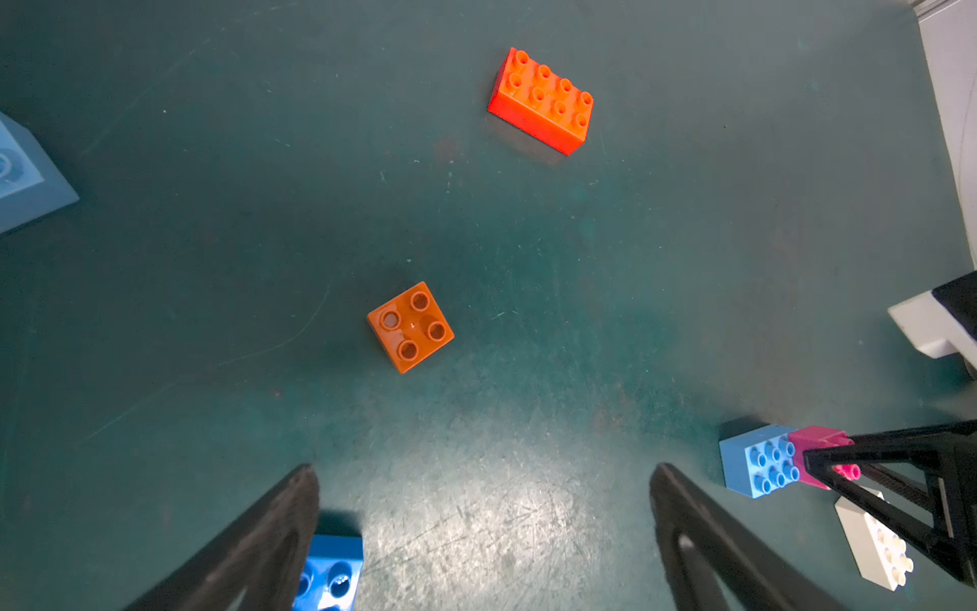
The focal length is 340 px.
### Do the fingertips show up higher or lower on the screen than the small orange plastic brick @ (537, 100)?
lower

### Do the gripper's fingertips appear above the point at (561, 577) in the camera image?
yes

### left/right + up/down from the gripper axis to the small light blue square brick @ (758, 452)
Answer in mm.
right: 185; down: 104

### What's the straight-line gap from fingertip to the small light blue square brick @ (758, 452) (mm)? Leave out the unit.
235

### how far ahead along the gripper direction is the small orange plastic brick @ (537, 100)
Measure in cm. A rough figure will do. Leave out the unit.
17

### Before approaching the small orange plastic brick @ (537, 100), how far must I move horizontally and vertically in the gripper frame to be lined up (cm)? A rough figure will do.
right: 3; up: 9

